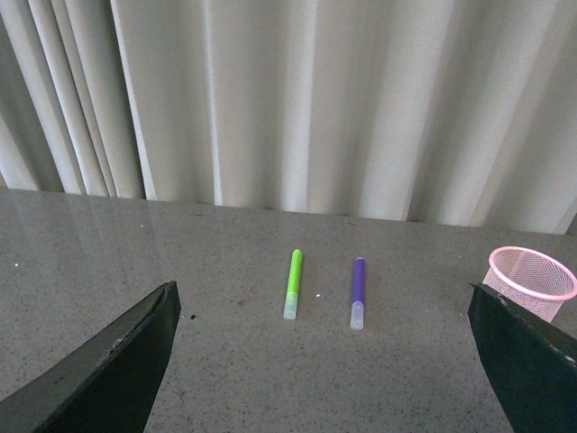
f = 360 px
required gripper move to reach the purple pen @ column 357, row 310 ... 81 millimeters right, 260 millimeters down, 264 millimeters forward.
